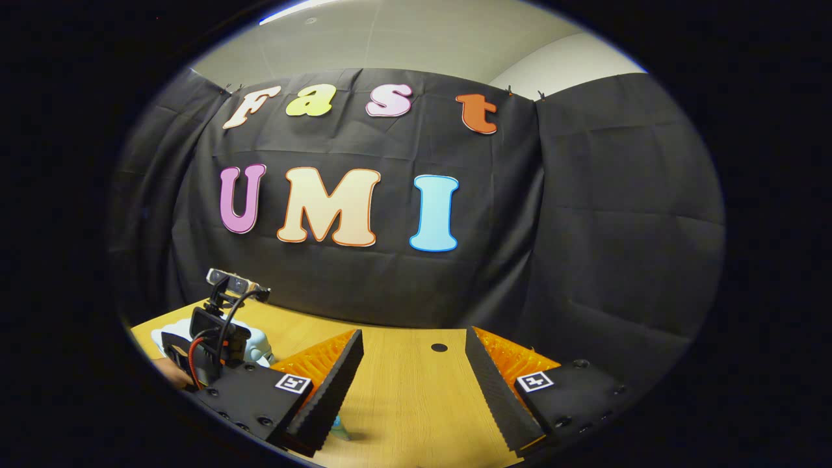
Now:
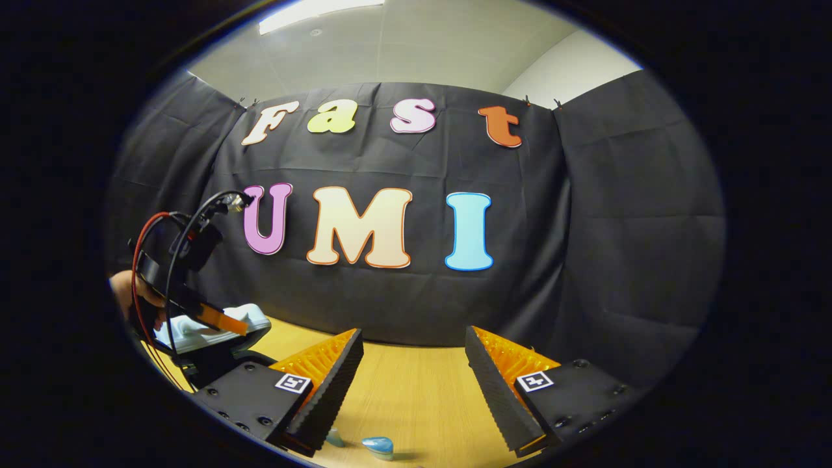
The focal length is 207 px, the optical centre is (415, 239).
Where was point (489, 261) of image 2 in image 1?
[453, 243]
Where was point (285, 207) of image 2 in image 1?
[259, 187]
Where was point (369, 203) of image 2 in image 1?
[338, 183]
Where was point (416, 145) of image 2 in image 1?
[389, 128]
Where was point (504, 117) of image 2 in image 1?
[481, 105]
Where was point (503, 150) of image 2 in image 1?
[477, 136]
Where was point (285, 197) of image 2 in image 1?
[258, 177]
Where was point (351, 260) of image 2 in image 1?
[318, 238]
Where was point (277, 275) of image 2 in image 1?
[249, 253]
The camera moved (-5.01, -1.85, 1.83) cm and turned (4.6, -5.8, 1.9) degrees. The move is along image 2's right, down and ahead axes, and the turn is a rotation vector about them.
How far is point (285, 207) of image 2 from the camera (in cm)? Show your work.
Same point in image 1: (259, 187)
Lens distortion: too large to triangulate
Estimated depth ≈ 65.3 cm
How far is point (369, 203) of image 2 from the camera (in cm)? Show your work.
Same point in image 1: (338, 183)
Lens distortion: too large to triangulate
Estimated depth ≈ 70.4 cm
